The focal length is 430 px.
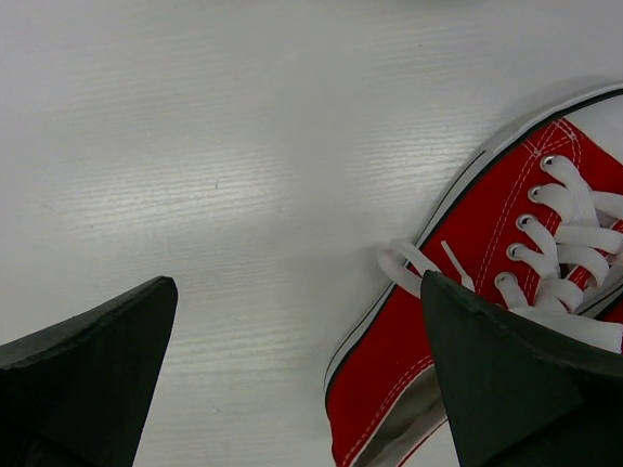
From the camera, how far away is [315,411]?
0.269 m

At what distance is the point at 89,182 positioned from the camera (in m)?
0.269

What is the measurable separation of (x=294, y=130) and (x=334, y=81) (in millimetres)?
37

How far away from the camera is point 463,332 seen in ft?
0.355

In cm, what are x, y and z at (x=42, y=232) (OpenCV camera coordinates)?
(-17.3, -0.1, 27.4)

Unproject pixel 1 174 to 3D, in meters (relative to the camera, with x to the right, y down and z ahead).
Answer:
(-0.200, -0.038, 0.273)

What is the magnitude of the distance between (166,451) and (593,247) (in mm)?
275

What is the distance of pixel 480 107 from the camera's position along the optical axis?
0.817 ft

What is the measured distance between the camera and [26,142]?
0.270 metres

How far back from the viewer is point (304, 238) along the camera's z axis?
26.2 cm

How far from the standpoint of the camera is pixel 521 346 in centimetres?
8.2

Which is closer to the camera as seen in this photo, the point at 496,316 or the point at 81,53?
the point at 496,316

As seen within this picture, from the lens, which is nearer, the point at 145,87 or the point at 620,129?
the point at 620,129

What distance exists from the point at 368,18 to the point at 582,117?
0.129 metres

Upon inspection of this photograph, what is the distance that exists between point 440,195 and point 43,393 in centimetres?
22.3

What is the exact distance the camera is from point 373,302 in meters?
0.262

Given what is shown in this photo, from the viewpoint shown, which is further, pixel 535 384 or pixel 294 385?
pixel 294 385
